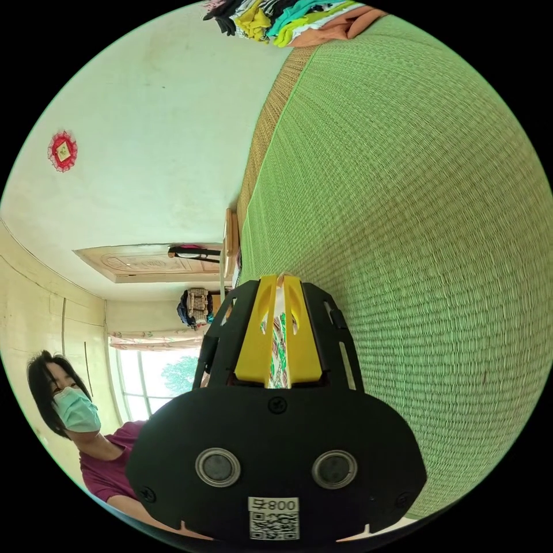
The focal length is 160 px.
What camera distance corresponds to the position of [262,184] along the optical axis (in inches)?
18.87

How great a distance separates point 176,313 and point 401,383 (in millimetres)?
3716

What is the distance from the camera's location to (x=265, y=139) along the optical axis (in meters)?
0.436

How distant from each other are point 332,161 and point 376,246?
0.464 feet

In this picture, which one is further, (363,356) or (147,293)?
(147,293)

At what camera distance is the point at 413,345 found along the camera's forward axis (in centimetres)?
9.7

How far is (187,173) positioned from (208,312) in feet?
7.452

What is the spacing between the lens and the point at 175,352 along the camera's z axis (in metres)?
2.930

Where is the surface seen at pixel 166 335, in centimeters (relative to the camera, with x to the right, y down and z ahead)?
(-225.8, 111.3, 276.6)

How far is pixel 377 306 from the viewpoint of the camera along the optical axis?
0.137 m

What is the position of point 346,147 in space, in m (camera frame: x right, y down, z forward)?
(0.090, -0.171, 0.151)

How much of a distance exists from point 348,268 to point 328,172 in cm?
14.0

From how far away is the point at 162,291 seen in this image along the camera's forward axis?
8.324 feet

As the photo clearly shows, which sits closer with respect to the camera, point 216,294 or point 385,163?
point 385,163

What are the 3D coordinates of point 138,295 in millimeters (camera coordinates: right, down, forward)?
(-2752, 287, 2533)

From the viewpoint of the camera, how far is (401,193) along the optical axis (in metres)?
0.102

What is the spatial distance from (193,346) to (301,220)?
11.411 feet

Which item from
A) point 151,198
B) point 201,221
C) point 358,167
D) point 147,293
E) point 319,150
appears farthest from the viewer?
point 147,293

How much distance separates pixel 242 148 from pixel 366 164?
2.603 feet

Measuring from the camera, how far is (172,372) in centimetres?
280.0

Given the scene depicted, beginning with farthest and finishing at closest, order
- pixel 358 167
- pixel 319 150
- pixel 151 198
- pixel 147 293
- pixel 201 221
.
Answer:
pixel 147 293, pixel 201 221, pixel 151 198, pixel 319 150, pixel 358 167

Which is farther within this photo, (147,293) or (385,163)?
(147,293)

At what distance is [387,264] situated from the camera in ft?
0.412
